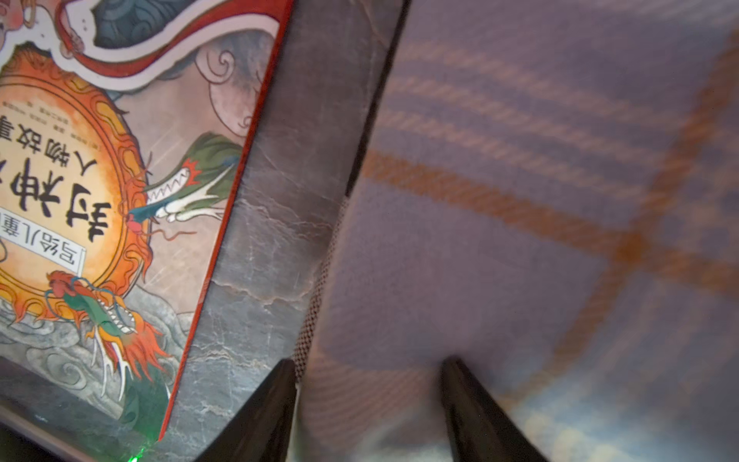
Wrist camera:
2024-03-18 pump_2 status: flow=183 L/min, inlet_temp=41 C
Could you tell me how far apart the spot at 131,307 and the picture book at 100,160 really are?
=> about 62 mm
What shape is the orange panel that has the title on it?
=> It is rounded, like a circle or oval.
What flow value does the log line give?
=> 183 L/min
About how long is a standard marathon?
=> About 42.2 kilometres
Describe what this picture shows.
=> A gripper's dark fingertips are over a greyish cloth with orange-brown stripes, next to an illustrated book with Chinese writing and dragons on a dark grey surface.
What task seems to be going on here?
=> Handling or folding a cloth
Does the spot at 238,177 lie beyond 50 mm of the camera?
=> yep
